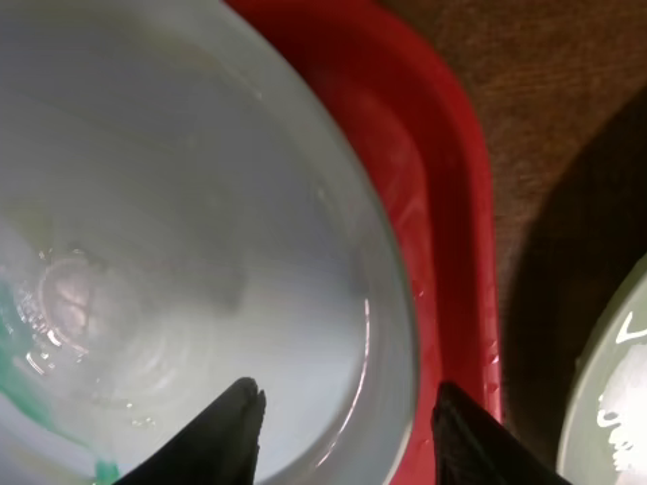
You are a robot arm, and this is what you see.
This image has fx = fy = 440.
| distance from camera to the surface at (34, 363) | 14.5 cm. |
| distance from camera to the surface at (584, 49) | 10.0 cm. |
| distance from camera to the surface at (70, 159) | 11.7 cm. |
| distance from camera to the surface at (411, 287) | 11.6 cm. |
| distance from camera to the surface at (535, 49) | 10.1 cm. |
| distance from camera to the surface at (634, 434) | 11.5 cm. |
